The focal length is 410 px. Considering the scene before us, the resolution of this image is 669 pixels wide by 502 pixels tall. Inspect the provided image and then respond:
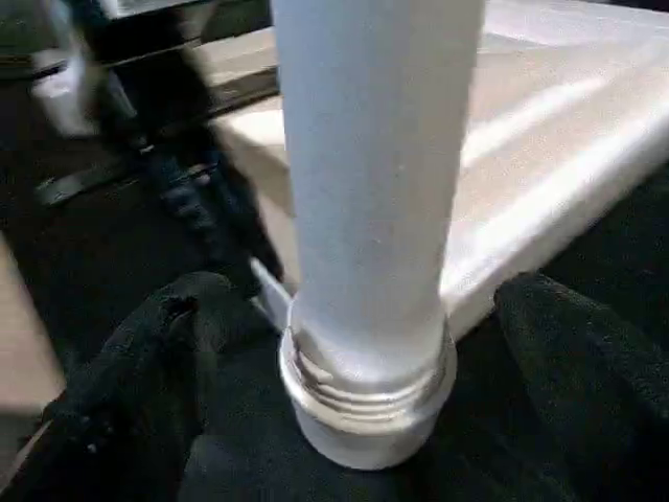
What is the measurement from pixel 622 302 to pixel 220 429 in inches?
8.12

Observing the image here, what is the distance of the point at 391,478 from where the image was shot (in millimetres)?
152

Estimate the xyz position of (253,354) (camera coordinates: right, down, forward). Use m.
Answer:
(-0.039, 0.047, 0.194)

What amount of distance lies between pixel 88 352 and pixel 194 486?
0.089 m

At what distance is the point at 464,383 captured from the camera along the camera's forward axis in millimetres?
179

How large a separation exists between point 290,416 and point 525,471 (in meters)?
0.093

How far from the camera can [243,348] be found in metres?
0.197

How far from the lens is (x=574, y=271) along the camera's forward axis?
227 mm

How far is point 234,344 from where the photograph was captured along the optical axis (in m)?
0.198

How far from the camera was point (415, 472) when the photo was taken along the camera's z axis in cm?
15.4

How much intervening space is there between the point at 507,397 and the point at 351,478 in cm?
7.4

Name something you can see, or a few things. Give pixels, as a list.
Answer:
- collar (366,404)

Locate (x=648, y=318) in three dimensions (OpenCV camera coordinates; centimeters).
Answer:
(15.6, 3.2, 20.3)

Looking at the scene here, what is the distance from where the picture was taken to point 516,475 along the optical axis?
152mm

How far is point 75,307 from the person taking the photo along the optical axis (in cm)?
21.9
